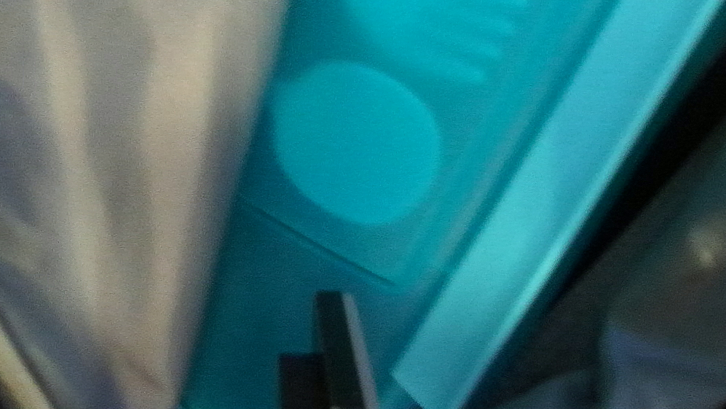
Distance to the surface at (639, 204) exceeds distance to the surface at (496, 90) by how much in inches?
Answer:
1.1 in
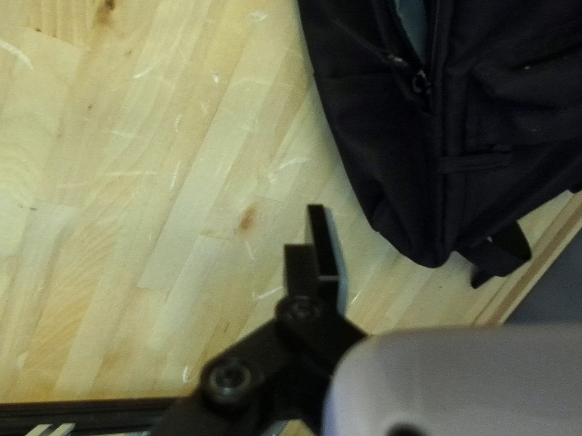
Distance to the surface at (45, 102) exceeds distance to the surface at (235, 375) by how much in inches?
Answer:
6.1 in
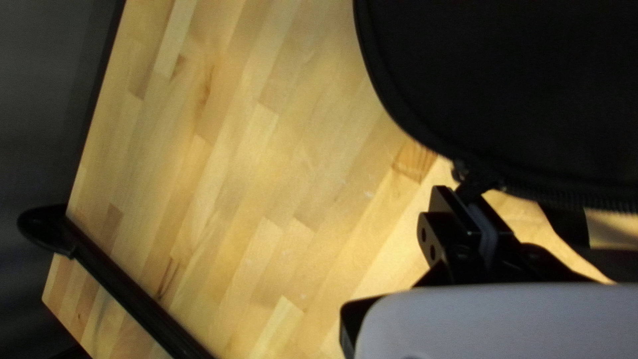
Distance to the surface at (104, 329) exceeds distance to the surface at (250, 207) by how much in inches?
Answer:
4.6 in
